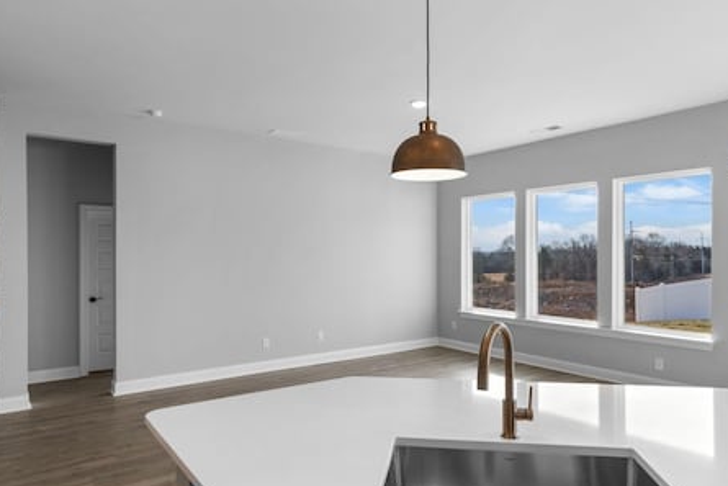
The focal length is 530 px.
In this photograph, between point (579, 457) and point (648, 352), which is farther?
point (648, 352)

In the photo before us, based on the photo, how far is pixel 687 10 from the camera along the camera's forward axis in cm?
290

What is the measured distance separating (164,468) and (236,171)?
3398mm

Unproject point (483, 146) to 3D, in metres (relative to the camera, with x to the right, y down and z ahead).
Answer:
(1.50, -1.20, 6.55)

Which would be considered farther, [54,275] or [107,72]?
[54,275]

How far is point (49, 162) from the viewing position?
576 centimetres

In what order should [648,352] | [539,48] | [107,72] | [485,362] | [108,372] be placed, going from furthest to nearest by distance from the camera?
[108,372] > [648,352] > [107,72] > [539,48] > [485,362]

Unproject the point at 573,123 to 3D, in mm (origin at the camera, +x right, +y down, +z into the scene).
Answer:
(2181, -1238, 5417)

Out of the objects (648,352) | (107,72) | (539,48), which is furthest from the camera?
(648,352)

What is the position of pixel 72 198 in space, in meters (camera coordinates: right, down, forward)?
(-3.17, -0.48, 5.92)

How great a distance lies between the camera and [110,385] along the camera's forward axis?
553 centimetres

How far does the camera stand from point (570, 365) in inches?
231

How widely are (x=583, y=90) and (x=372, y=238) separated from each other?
3.44 metres

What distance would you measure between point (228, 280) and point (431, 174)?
425 cm

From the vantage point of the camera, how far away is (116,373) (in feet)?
17.0

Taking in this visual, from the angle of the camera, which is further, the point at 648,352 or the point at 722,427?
the point at 648,352

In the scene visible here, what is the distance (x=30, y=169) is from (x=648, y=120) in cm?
634

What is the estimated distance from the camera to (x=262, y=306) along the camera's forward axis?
6137mm

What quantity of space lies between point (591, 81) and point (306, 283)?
3868 mm

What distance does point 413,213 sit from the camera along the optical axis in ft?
24.7

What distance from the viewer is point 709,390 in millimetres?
2041

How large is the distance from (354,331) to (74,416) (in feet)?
10.9

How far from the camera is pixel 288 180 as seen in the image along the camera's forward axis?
635 centimetres
